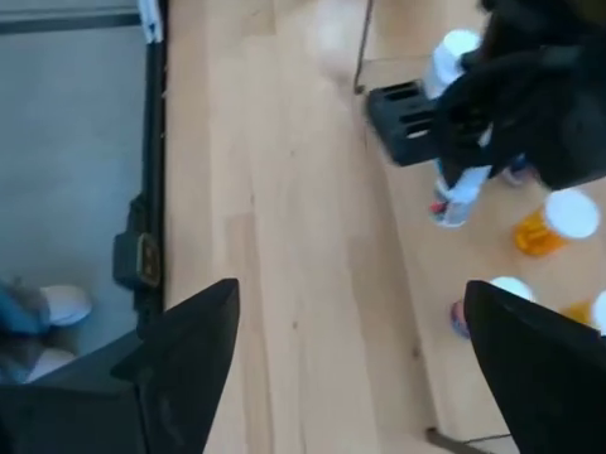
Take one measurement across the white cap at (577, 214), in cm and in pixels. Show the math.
Real size ≈ 4.6 cm
Edges: (546, 214), (600, 214)
Size in pixels = 600 − 546 = 54 px
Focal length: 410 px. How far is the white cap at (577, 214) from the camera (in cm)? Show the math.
Depth = focal length × real size / size in pixels = 410 × 4.6 / 54 = 34.9 cm
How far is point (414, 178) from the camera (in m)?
0.428
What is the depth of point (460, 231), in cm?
40.6
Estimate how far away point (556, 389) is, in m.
0.074
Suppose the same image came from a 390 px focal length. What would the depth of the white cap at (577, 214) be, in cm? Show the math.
Depth = focal length × real size / size in pixels = 390 × 4.6 / 54 = 33.2 cm
